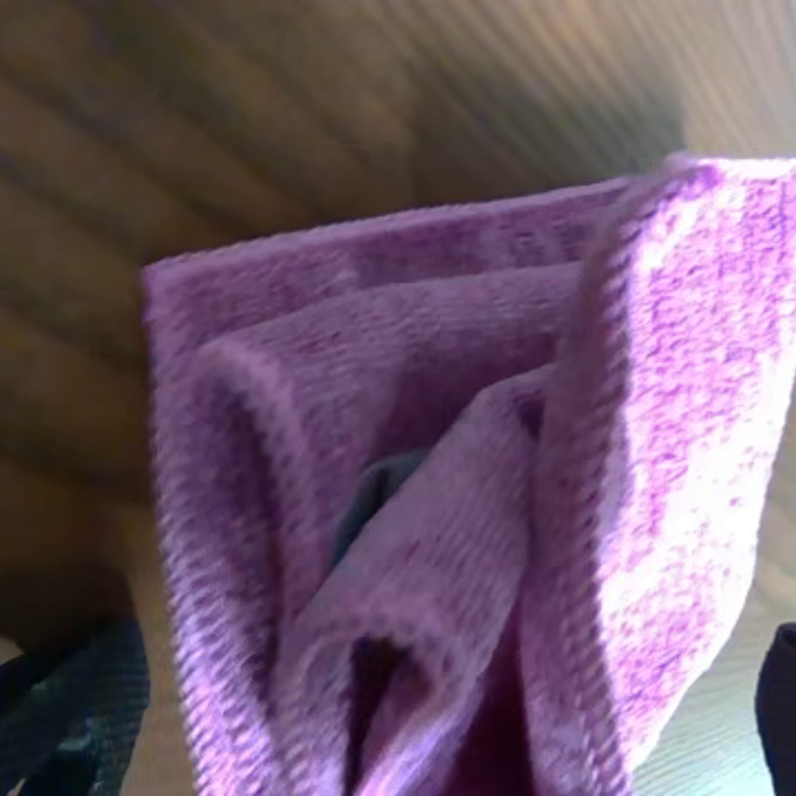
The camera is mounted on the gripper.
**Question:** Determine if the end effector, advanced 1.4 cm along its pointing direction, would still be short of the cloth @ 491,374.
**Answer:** yep

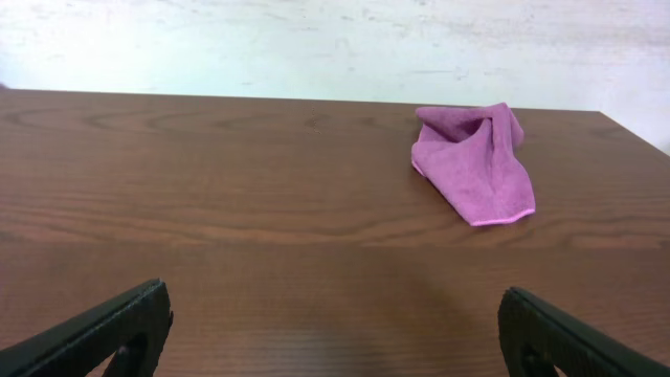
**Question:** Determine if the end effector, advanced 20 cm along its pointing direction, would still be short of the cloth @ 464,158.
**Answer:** yep

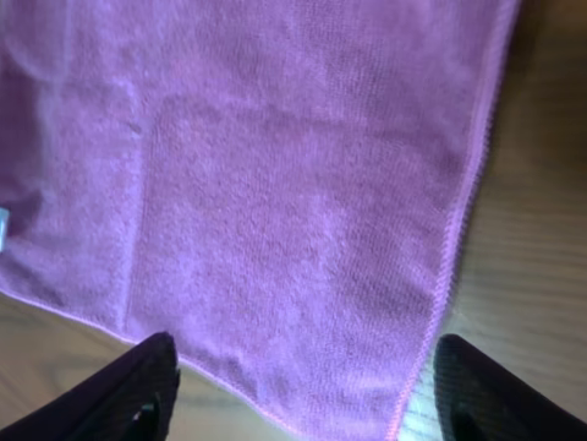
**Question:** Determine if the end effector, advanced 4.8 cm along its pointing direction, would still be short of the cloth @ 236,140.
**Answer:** yep

